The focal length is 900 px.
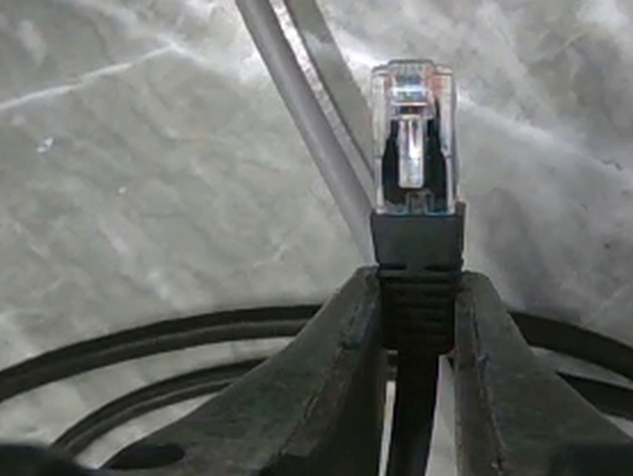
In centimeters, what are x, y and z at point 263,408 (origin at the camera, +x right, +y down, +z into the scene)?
(-0.5, 1.6, 9.0)

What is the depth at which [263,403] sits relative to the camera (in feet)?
0.30

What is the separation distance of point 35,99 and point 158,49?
0.106ft

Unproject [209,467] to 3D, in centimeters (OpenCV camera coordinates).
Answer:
(-0.8, 1.8, 7.3)

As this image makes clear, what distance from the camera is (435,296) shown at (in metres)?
0.13

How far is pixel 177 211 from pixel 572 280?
8.7cm

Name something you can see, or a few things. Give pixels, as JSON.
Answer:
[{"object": "clear plug", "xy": [414, 145]}]

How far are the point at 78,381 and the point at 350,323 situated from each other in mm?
127

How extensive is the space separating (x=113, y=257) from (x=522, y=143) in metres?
0.10

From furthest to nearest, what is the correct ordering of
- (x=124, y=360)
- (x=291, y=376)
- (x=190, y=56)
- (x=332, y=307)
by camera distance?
(x=124, y=360) → (x=190, y=56) → (x=332, y=307) → (x=291, y=376)

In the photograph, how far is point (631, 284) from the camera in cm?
17.8

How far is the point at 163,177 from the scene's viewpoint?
0.667ft

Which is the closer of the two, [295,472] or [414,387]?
[295,472]

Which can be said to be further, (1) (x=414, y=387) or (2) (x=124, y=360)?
(2) (x=124, y=360)

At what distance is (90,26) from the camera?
198 millimetres

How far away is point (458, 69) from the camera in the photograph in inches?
6.93

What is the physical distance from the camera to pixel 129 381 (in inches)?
8.71

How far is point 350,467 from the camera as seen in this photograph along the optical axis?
0.324 feet
